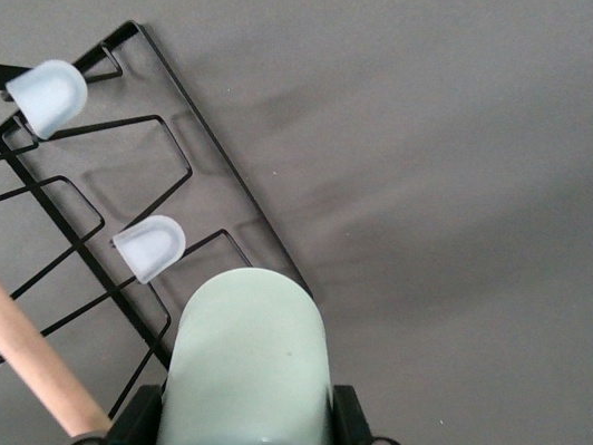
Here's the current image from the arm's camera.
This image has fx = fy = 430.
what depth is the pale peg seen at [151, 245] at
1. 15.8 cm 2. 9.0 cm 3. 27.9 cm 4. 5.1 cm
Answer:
1.
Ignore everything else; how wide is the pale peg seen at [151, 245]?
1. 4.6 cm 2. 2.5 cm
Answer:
2.
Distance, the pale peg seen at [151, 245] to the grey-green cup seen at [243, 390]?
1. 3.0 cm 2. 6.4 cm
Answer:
2.
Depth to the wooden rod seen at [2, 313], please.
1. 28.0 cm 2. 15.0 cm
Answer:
2.
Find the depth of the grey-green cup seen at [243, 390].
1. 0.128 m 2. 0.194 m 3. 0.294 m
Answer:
1.
